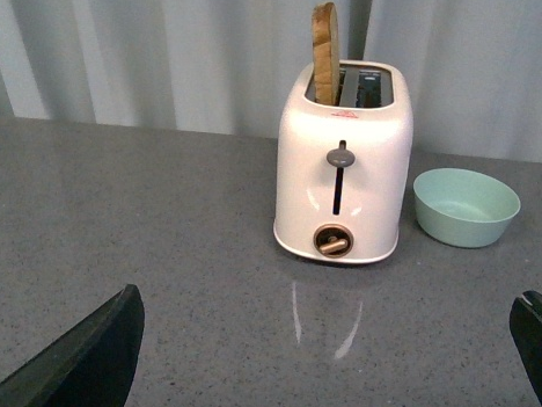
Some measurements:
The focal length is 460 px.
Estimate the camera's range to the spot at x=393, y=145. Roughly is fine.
About 40 centimeters.
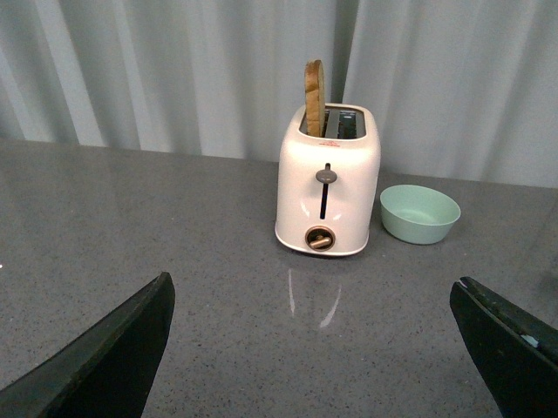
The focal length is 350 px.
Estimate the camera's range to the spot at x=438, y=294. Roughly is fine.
About 43 centimeters.
